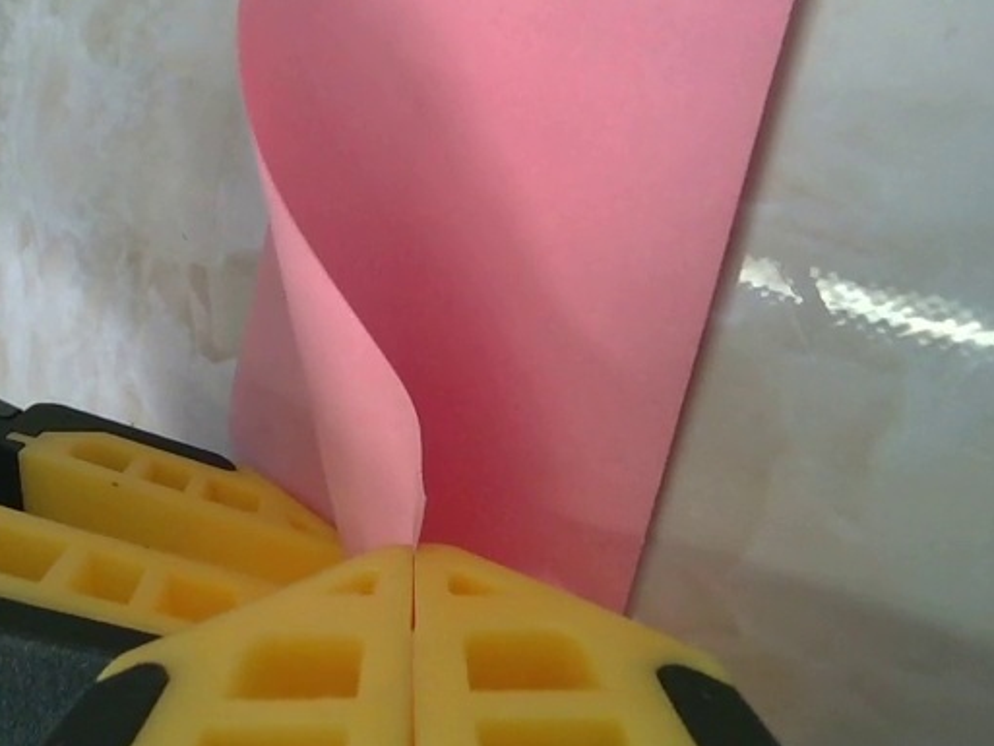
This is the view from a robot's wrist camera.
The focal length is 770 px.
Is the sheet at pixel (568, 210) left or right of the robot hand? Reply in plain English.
Right for the sheet at pixel (568, 210).
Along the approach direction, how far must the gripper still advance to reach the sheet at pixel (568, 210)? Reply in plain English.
I'd say 2.8 centimeters.
